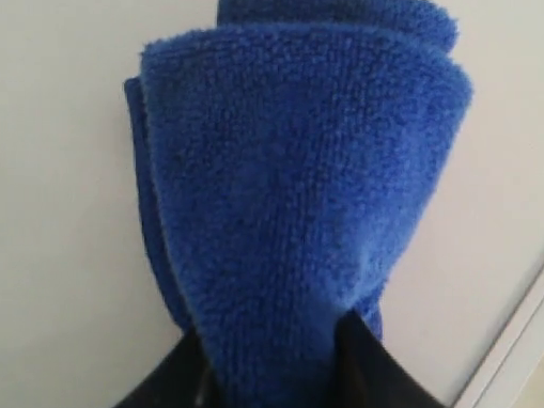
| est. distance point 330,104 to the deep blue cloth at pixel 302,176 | 1.4 cm |
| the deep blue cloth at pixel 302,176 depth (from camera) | 8.9 cm |
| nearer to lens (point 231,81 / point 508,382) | Point 231,81 |
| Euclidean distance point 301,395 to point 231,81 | 5.5 cm |
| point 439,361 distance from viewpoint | 14.4 cm |
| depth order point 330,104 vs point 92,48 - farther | Point 92,48 |
